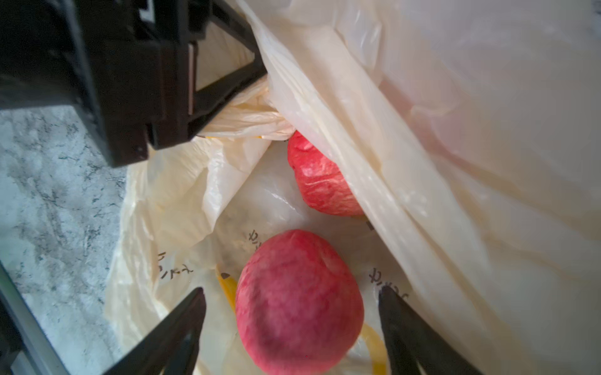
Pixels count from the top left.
Hey, which is nearer the camera, the spot at pixel (48, 230) or the spot at pixel (333, 75)? Tell me briefly. The spot at pixel (333, 75) is nearer.
Hey, which is nearer the camera, the spot at pixel (97, 110) or the spot at pixel (194, 125)? Tell me briefly. The spot at pixel (97, 110) is nearer.
Hey, which is nearer the camera, the spot at pixel (77, 230) or the spot at pixel (232, 329)? Tell me briefly. The spot at pixel (232, 329) is nearer.
Range to the spot at pixel (389, 275)? Tell me briefly. About 6.4 inches.
If I drew a straight line from the spot at pixel (232, 329) to the spot at pixel (333, 75), how long would it be? Tell me briefly. Roughly 7.9 inches.
